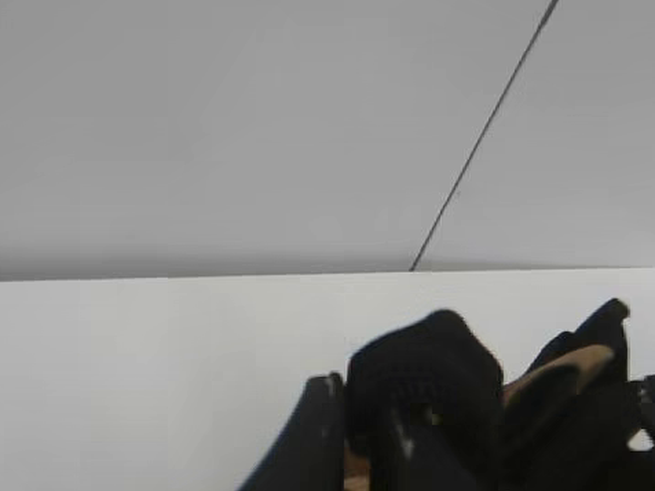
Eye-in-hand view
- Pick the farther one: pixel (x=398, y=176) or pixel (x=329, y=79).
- Pixel (x=398, y=176)
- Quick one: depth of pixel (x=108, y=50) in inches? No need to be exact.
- 16 inches
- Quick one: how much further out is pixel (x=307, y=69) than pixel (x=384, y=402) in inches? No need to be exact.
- 14 inches
